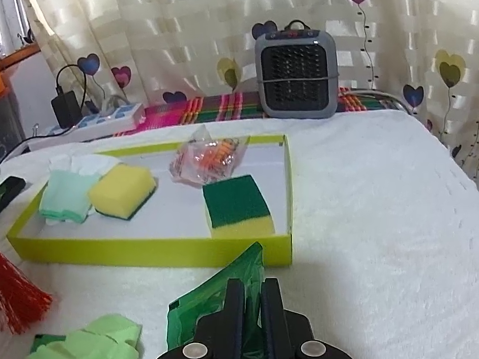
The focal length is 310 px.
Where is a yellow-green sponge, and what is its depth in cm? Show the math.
Pixel: (234, 201)
Opposite edges: (208, 215), (266, 203)
Apparent size = √((266 - 208)² + (215 - 203)²) = 59 px
True size ≈ 4.7 cm
Distance from the camera = focal length · true size / apparent size = 310 · 4.7 / 59 = 24.7 cm
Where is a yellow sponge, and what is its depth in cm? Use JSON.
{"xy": [121, 192], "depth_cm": 28.3}
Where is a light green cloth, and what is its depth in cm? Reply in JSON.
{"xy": [104, 344], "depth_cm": 18.0}
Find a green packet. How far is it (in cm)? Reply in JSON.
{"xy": [206, 298], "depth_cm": 15.0}
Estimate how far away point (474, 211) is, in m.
0.249
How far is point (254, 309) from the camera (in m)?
0.112
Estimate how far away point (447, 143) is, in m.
0.592
